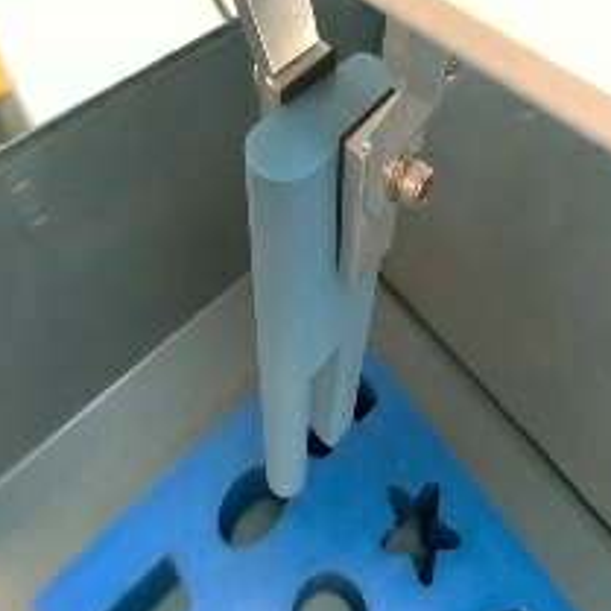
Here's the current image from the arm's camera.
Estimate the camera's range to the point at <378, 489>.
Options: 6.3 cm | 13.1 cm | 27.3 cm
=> 27.3 cm
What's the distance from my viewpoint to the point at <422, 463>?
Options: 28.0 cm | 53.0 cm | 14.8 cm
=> 28.0 cm
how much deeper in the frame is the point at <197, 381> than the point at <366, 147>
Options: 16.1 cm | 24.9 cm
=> 24.9 cm
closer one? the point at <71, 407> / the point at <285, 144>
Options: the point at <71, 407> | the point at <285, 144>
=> the point at <285, 144>
